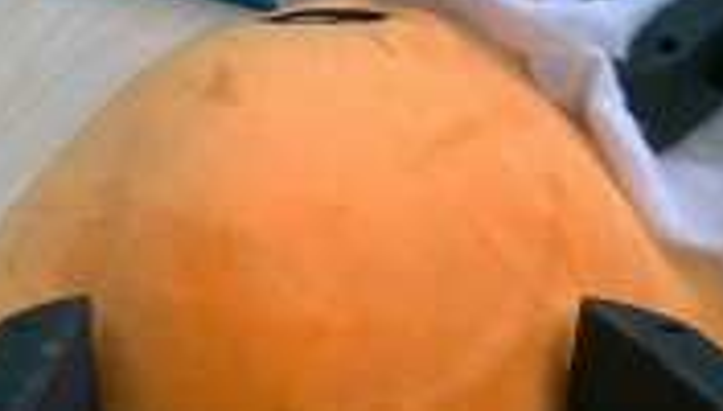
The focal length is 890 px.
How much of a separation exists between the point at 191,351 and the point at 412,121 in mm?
38

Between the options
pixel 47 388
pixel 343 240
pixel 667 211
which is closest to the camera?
pixel 47 388

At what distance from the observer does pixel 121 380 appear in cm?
9.0

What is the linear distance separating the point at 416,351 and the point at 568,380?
1.9 cm

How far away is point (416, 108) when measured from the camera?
0.359ft

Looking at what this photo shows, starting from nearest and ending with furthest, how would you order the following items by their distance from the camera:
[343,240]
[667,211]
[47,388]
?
[47,388] → [343,240] → [667,211]

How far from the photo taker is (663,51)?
140 millimetres

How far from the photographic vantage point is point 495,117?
11.5cm

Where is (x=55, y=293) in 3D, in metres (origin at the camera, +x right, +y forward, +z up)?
(-0.034, 0.097, -0.010)

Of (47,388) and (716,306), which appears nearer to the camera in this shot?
(47,388)

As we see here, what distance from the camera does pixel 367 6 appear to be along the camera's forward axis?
146 millimetres

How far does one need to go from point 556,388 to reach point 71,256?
55mm

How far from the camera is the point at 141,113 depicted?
0.368ft

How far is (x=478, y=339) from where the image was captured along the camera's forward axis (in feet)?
0.308

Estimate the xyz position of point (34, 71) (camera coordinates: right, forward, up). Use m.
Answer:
(-0.108, 0.290, 0.044)

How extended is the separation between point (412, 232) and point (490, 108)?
2.7 cm

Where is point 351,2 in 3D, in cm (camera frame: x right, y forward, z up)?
(-0.2, 15.1, 3.3)

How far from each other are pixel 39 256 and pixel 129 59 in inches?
8.42

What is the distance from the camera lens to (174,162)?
10.0 centimetres

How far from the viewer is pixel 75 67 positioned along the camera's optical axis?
29.5 centimetres

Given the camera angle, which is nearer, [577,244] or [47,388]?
[47,388]
